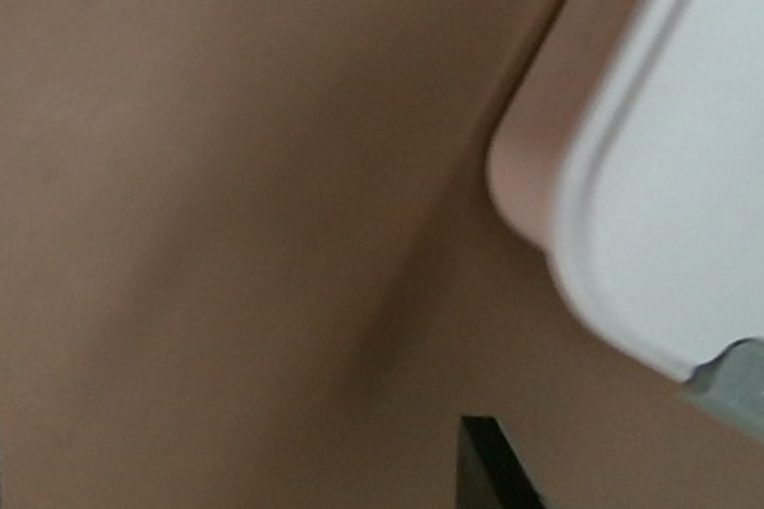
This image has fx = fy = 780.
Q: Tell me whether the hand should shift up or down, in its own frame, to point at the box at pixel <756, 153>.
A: up
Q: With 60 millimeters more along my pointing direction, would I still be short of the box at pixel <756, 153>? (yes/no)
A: yes
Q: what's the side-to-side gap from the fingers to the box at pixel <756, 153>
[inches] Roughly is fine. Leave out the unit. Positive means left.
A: -7
